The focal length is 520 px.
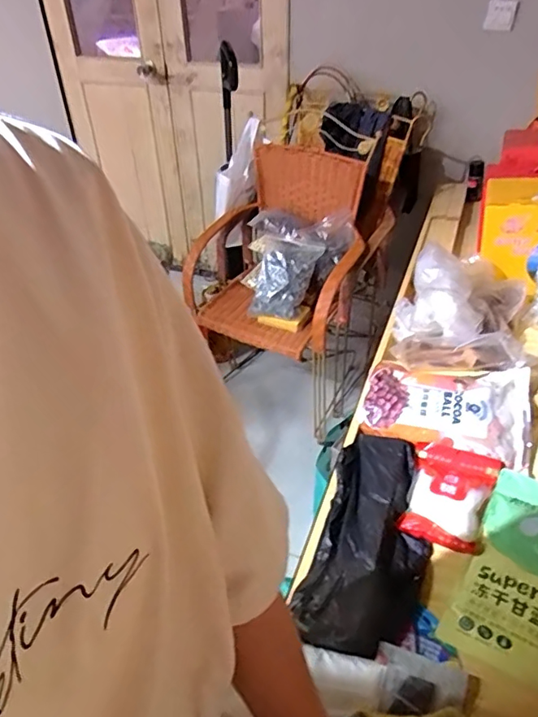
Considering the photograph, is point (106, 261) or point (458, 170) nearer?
point (106, 261)

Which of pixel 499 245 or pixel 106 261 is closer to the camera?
pixel 106 261

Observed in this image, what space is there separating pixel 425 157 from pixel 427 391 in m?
1.45

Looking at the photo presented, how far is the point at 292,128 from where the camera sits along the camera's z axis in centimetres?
194.1

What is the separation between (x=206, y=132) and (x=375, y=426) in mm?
1756

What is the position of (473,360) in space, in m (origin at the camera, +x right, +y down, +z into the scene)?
(0.432, 0.004, 1.106)

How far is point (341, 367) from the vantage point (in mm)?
1924

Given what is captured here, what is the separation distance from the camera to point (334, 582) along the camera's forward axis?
77.5 cm

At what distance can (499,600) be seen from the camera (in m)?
0.77

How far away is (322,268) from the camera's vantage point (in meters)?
1.67

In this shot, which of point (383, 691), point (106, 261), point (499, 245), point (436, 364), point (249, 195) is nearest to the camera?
point (106, 261)

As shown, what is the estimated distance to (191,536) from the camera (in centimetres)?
32.2

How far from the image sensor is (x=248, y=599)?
362 millimetres

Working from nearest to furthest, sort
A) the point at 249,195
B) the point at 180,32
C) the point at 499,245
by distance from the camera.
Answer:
the point at 499,245 < the point at 249,195 < the point at 180,32

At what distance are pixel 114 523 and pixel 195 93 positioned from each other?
2.33 m

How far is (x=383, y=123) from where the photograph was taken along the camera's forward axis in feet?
5.93

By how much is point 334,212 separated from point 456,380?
0.83 m

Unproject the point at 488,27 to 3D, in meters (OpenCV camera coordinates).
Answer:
(0.758, -1.146, 1.808)

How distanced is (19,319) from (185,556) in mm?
179

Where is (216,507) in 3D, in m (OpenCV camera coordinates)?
(-0.034, 0.096, 0.336)

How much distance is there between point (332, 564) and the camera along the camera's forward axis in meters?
0.80

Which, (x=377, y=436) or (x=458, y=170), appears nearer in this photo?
(x=377, y=436)

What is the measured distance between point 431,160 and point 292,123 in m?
0.57
